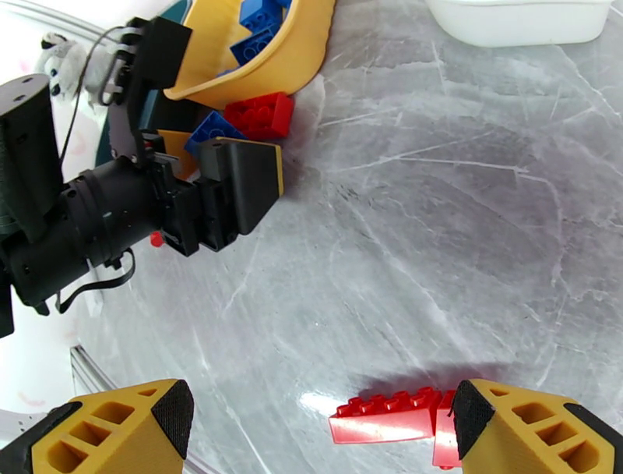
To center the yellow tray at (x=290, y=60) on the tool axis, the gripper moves 2.3 centimeters to the left and 10.2 centimeters up.
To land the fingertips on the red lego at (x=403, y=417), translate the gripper 4.3 centimeters to the right, 7.0 centimeters down and 3.4 centimeters forward.
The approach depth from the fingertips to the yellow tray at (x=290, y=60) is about 18.5 centimeters.
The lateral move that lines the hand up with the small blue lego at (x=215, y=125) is 8.3 centimeters to the left.
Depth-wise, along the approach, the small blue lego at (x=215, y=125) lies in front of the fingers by 19.0 centimeters.
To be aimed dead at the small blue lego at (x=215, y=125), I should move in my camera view up.
